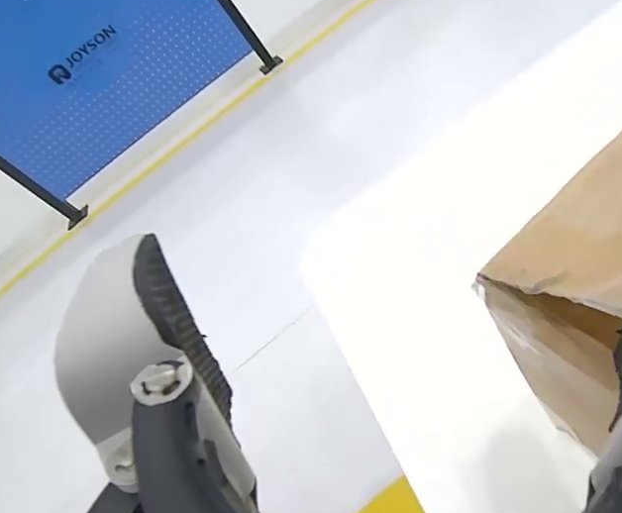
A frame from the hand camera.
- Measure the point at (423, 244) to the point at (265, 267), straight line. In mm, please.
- Roughly 1275 mm
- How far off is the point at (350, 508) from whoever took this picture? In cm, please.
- Roughly 101 cm
